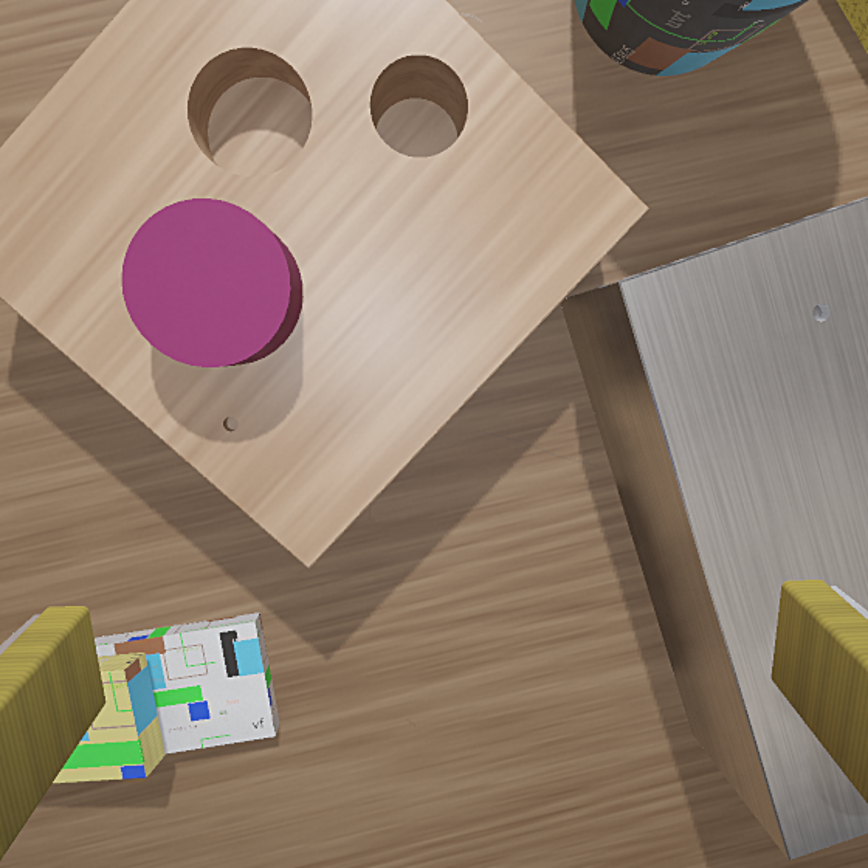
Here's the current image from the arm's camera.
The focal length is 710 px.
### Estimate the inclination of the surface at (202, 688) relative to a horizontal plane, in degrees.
approx. 0°

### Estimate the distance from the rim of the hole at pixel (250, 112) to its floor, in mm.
approx. 22 millimetres

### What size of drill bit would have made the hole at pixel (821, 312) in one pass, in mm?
approx. 5 millimetres

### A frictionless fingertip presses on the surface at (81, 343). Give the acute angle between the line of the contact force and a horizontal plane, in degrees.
approx. 90°

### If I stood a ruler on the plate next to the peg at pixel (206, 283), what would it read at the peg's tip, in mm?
approx. 25 millimetres

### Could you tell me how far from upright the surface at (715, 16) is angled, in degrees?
approx. 4°

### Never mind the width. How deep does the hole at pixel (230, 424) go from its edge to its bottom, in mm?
approx. 4 millimetres

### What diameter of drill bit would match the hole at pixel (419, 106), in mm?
approx. 28 millimetres

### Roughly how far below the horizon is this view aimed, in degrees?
approx. 83°

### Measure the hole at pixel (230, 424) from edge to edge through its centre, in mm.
approx. 4 millimetres

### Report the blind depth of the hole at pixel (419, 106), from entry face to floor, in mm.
approx. 36 millimetres

